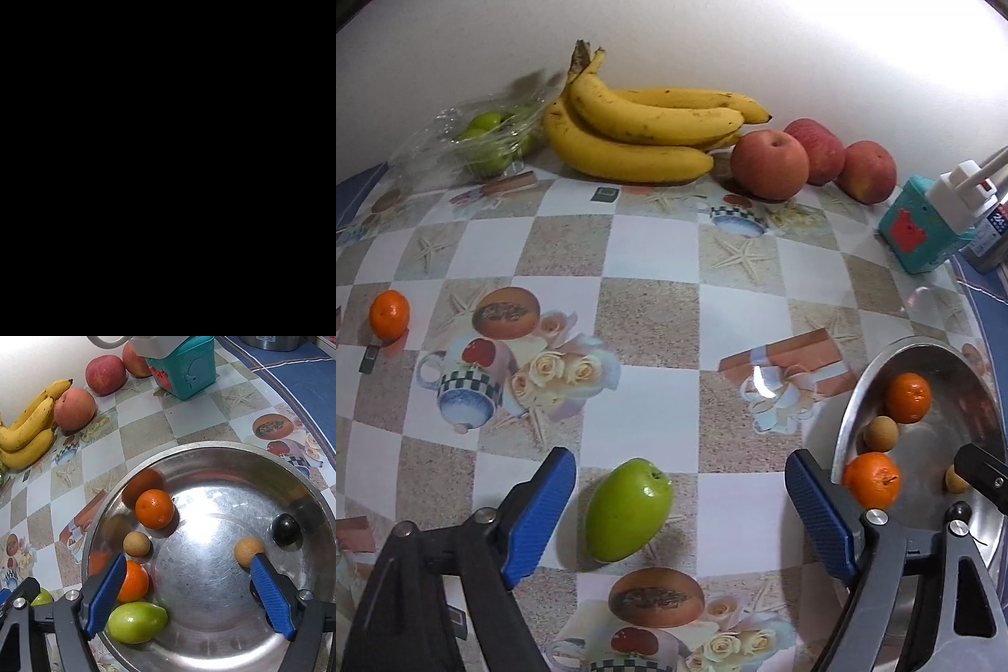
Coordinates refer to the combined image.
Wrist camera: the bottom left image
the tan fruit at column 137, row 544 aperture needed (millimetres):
27
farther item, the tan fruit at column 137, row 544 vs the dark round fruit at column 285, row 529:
tan fruit
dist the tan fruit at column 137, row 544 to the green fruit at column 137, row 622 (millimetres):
71
